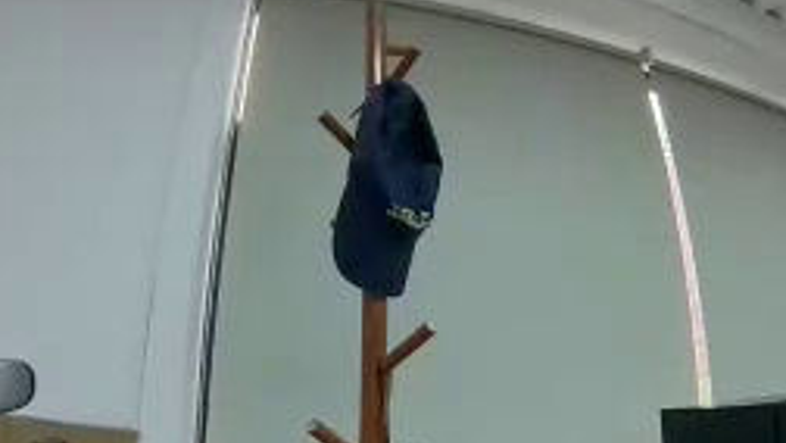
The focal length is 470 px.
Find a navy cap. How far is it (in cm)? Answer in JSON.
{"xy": [385, 210], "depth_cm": 57.0}
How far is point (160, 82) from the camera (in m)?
1.322
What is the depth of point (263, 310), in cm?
136.5
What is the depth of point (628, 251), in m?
1.710
